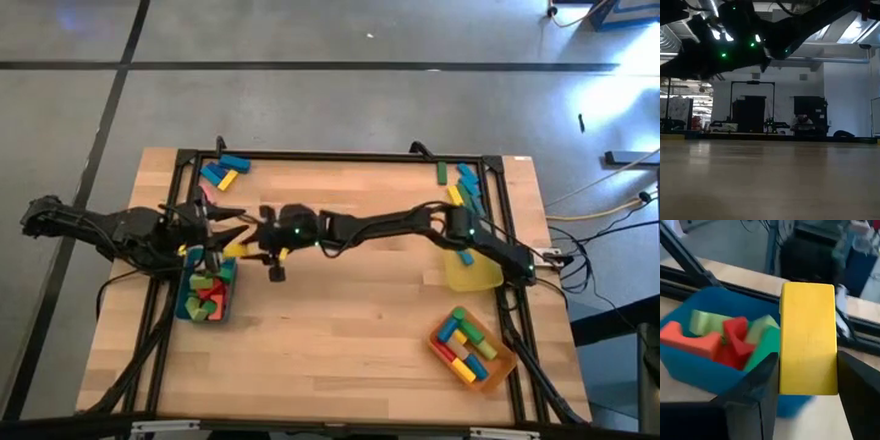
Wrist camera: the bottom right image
A grasp on the yellow bar block seen at [808, 339] requires a jaw opening of about 2.9 centimetres.
Based on the photo, the length of the yellow bar block seen at [808, 339] is estimated at 5.8 centimetres.
The yellow bar block seen at [808, 339] sits 10.2 centimetres from the camera.
